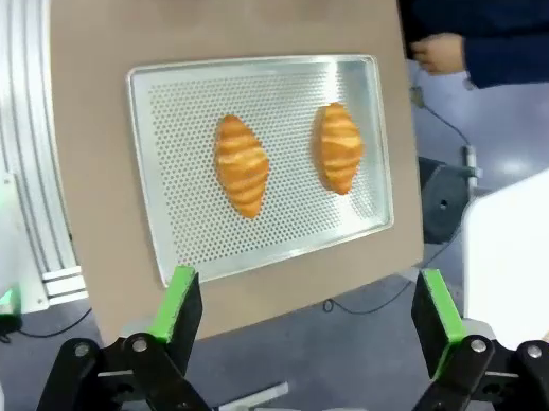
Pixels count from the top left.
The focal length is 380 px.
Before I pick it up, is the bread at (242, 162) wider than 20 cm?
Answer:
No
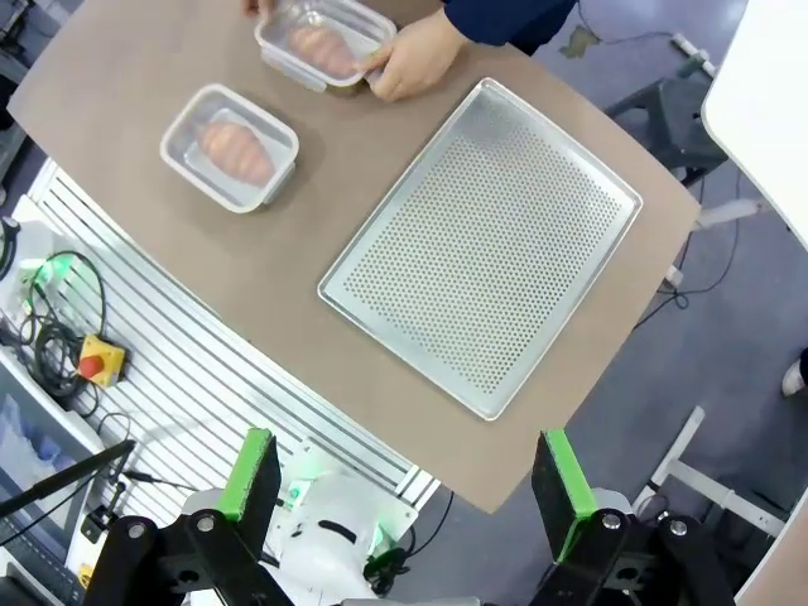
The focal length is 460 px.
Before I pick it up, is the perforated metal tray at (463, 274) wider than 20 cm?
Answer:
Yes
